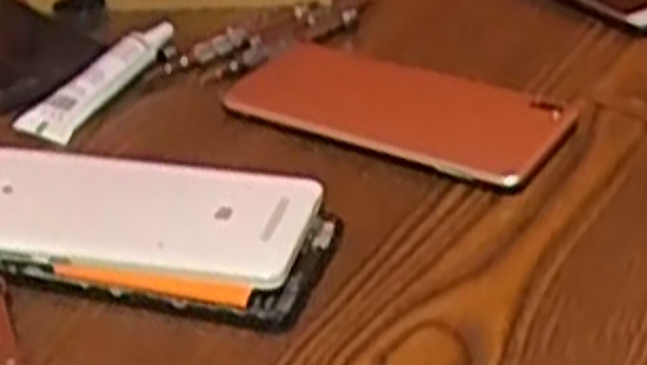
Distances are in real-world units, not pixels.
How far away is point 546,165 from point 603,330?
0.350 ft

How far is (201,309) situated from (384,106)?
0.518 ft

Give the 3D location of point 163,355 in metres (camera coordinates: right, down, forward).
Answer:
(-0.057, 0.061, 0.452)

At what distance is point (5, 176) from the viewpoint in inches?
20.80

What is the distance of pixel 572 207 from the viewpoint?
1.712 feet

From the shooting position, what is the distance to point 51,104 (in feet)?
1.939

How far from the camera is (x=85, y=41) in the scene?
25.92 inches

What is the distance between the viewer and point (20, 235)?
0.491 meters

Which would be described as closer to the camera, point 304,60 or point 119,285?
point 119,285

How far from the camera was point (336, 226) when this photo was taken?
508 millimetres

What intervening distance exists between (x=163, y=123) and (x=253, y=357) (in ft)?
0.604

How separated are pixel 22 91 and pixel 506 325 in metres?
0.280

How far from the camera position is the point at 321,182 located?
0.531 meters

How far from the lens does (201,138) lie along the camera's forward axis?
588mm

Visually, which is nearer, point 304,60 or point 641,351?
point 641,351

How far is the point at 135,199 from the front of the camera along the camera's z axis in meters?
0.507

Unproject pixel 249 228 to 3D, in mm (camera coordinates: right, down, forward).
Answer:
(-29, 18, 491)

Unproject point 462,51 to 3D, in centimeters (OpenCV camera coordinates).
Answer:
(8.2, -7.7, 74.0)

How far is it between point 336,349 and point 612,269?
0.386ft

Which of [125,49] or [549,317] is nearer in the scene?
[549,317]

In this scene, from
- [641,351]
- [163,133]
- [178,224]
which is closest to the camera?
[641,351]

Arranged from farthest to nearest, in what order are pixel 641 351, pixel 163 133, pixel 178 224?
1. pixel 163 133
2. pixel 178 224
3. pixel 641 351
